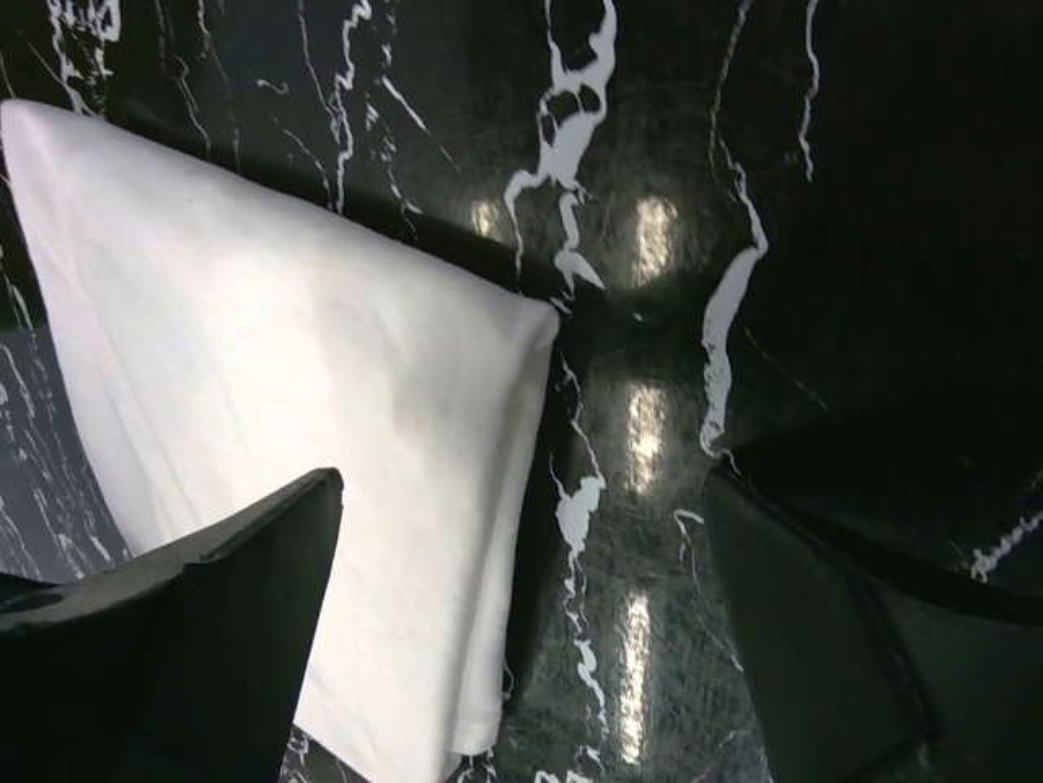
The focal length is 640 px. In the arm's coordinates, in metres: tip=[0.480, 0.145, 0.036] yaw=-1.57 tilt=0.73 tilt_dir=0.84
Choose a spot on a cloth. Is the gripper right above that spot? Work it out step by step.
Cloth: at (225, 317)
Spot straight below the gripper: (578, 437)
Gap right in the picture: about -0.112 m
Gap up in the picture: about 0.022 m
Picture right, in the arm's axes = (cos(yaw), sin(yaw)) = (cos(-1.57), sin(-1.57)) = (0.001, -1.000)
Picture up, in the arm's axes = (-sin(yaw), cos(yaw)) = (1.000, 0.001)
Move = gap right * picture right + gap up * picture up = -0.112 * (0.001, -1.000) + 0.022 * (1.000, 0.001) = (0.022, 0.112) m
Target = tip + move = (0.480, 0.145) + (0.022, 0.112) = (0.502, 0.257) m
Distance to move = sqrt(0.022^2 + 0.112^2) = 0.114 m
Lined up (within 0.02 m)? 0.114 >= 0.02, so no
